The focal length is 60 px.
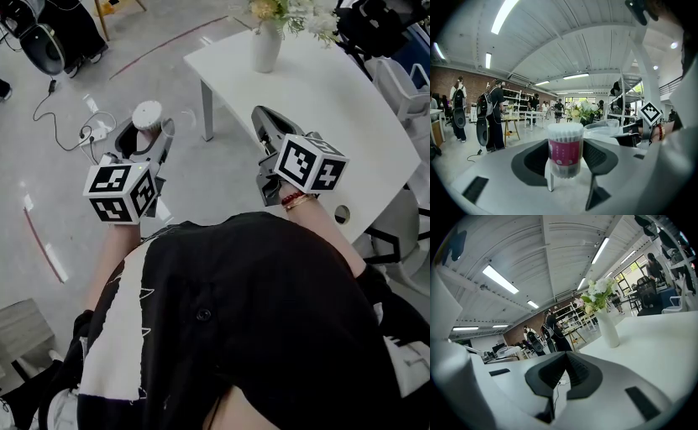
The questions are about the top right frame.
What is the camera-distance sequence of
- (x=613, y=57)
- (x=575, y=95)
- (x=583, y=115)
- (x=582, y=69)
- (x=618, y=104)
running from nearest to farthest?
(x=583, y=115)
(x=618, y=104)
(x=613, y=57)
(x=582, y=69)
(x=575, y=95)

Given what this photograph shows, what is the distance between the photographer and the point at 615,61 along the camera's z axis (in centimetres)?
160.3

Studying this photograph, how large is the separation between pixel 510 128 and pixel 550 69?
3246mm

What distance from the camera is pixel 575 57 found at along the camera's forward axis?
1.872 m

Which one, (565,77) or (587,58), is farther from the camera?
(565,77)

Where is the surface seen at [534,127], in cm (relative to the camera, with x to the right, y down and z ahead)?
(-142.8, 96.6, 283.2)

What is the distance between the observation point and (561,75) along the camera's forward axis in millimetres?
3200

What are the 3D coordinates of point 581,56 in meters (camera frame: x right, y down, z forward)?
(0.601, -1.757, 1.791)

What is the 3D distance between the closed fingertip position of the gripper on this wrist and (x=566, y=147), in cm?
4.2

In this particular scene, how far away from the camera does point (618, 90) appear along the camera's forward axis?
1.166 m

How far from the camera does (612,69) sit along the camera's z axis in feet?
6.601

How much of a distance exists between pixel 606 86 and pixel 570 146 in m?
4.801

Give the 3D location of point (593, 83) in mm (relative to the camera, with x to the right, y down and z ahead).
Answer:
(1867, -1570, 3754)

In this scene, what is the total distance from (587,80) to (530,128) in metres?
3.963

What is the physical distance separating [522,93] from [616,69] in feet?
17.158

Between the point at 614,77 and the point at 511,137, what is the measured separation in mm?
4949

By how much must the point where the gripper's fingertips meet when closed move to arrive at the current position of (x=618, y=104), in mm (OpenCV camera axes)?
(1034, -114, 885)

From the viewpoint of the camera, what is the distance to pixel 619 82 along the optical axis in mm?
1214

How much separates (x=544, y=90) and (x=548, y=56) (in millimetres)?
3402

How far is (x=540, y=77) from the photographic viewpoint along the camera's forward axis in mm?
3527

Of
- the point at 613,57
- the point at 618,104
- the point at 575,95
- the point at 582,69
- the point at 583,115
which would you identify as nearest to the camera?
the point at 583,115

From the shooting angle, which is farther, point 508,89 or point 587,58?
point 508,89

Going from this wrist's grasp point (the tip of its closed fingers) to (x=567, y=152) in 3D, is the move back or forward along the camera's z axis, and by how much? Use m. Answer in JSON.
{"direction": "back", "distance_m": 0.042}

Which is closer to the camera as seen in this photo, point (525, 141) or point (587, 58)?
point (525, 141)

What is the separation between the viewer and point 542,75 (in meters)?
3.322

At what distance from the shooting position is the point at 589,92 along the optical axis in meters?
4.533

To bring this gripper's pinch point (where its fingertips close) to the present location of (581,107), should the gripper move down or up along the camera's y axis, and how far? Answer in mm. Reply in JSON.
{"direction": "up", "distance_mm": 58}
